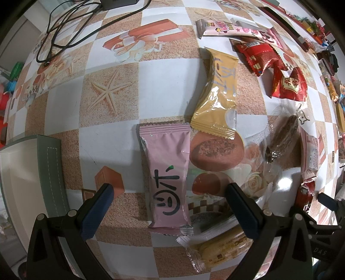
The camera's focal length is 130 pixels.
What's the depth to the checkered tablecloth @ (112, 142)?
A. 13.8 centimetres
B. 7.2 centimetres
A
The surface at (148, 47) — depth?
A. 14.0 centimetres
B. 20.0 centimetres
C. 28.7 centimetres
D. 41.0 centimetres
A
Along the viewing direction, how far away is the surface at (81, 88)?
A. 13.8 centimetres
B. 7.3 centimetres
A
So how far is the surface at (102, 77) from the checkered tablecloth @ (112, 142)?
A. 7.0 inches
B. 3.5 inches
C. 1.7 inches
B
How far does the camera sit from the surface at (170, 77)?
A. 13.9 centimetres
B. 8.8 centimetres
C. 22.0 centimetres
A
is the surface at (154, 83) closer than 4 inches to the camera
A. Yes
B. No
B
